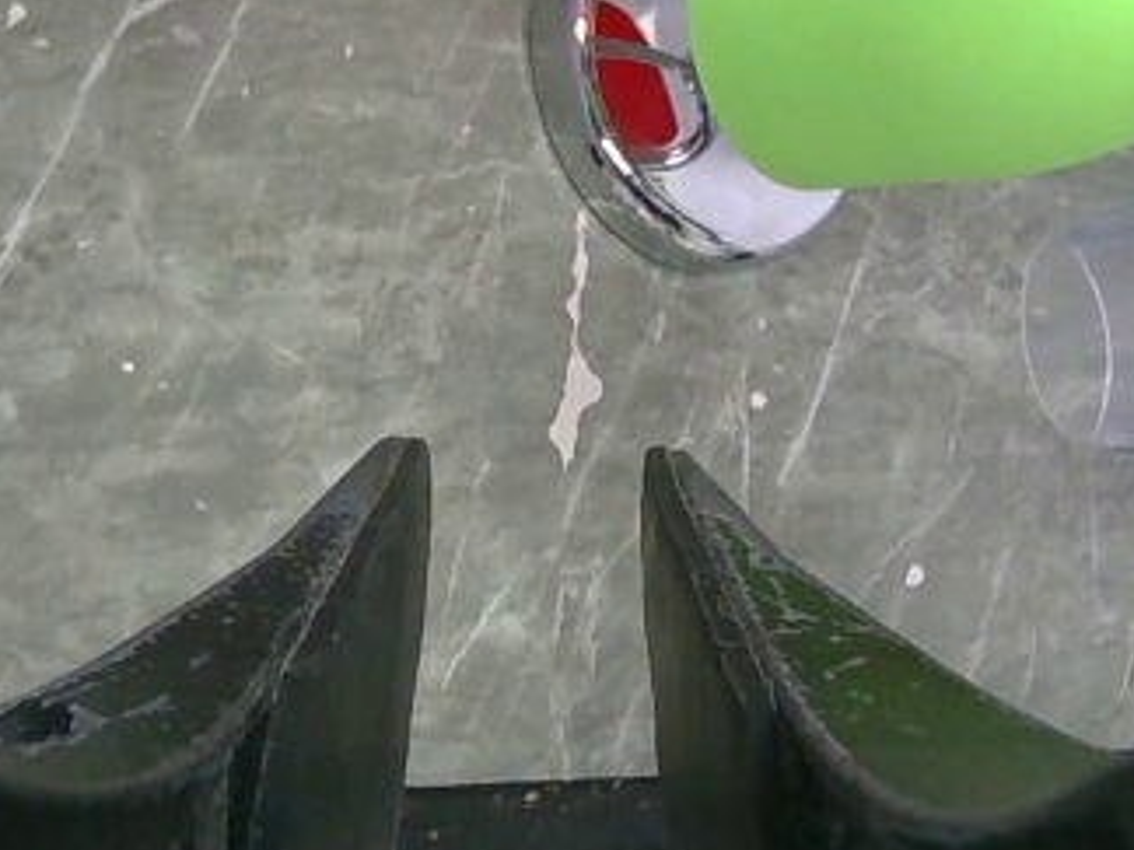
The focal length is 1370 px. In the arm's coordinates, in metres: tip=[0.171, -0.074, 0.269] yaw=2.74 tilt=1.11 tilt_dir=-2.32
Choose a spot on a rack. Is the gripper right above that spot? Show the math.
Rack: pixel (603, 117)
Where the gripper would land: (13, 473)
Offset right in the image ≈ 0.177 m
Offset up in the image ≈ 0.120 m
Image right, in the arm's axes = (cos(yaw), sin(yaw)) = (cos(2.74), sin(2.74)) = (-0.920, 0.391)
Image up, in the arm's axes = (-sin(yaw), cos(yaw)) = (-0.391, -0.920)
Move = offset right × image right + offset up × image up = 0.177 × (-0.920, 0.391) + 0.120 × (-0.391, -0.920) = (-0.210, -0.041) m
Goal = tip + move = (0.171, -0.074) + (-0.210, -0.041) = (-0.039, -0.115) m
Length of the move = √((-0.210)² + (-0.041)²) = 0.214 m
Lined up (within 0.02 m)? 0.214 ≥ 0.02, so no
